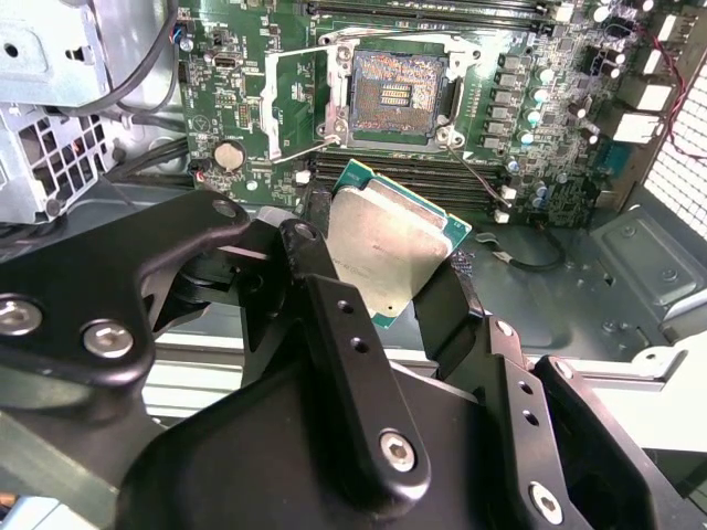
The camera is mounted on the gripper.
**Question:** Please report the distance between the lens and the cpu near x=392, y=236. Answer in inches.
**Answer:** Approximately 5.5in.

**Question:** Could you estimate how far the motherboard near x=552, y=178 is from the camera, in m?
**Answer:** Approximately 0.319m.

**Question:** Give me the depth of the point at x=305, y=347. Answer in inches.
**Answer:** Approximately 3.4in.

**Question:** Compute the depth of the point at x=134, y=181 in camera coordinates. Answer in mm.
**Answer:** Approximately 342mm.

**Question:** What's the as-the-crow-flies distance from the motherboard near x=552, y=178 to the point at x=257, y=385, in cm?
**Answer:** Approximately 30.7cm.

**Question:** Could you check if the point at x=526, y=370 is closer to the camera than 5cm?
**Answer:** No.

